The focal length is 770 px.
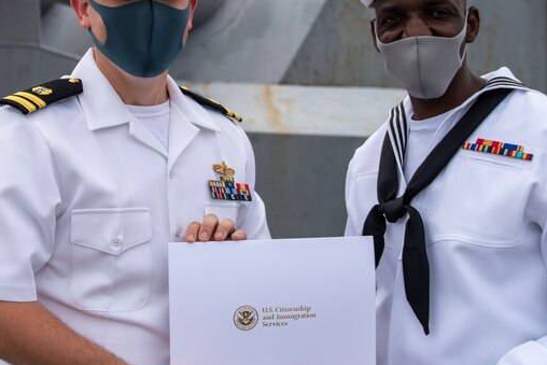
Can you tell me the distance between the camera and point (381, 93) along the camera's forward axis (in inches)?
226

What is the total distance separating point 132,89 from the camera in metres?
1.50

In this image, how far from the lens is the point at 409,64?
1.52 m

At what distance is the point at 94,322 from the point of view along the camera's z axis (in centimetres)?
137

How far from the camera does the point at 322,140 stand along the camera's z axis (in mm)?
4937

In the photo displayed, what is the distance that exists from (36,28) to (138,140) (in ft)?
13.9

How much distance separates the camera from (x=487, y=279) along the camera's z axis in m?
1.46

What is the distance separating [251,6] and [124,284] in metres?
4.77

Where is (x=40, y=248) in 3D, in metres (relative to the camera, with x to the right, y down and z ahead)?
(-0.39, 0.11, 1.30)

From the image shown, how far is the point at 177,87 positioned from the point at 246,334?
0.55 m

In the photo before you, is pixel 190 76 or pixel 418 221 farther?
pixel 190 76

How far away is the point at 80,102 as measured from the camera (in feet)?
4.71

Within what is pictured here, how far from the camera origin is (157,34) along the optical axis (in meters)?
1.41

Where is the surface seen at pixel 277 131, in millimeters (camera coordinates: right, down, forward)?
(25, -328, 4940)

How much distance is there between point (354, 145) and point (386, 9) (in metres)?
3.38

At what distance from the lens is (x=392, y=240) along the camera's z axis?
159cm

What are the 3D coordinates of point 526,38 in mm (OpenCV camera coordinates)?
(2272, -1298, 6823)

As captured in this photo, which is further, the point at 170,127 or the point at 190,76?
the point at 190,76

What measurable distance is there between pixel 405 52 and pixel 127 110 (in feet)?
1.82

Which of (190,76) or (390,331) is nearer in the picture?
(390,331)

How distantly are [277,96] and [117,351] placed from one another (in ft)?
13.6
